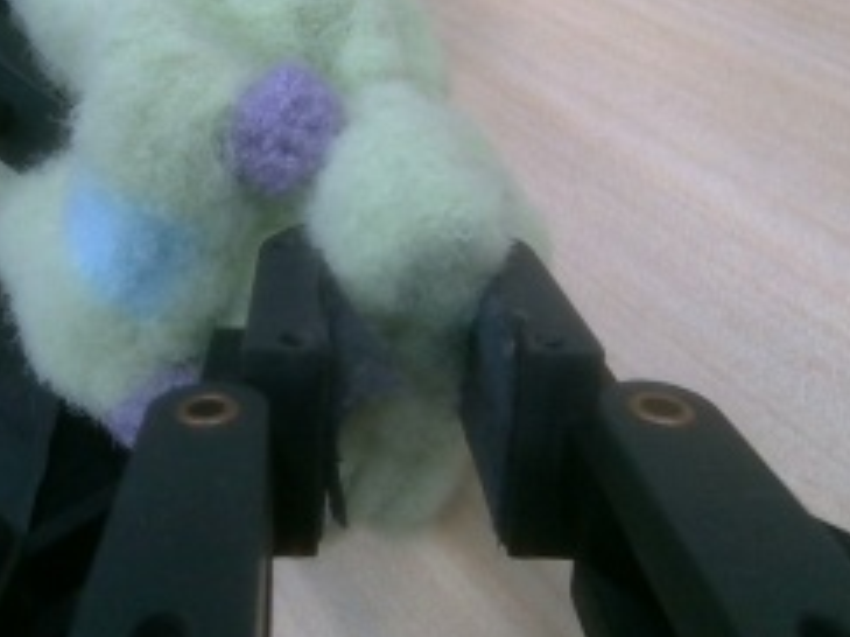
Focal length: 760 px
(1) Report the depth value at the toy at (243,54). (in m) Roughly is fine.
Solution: ~0.09 metres
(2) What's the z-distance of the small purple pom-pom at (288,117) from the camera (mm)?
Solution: ~88 millimetres
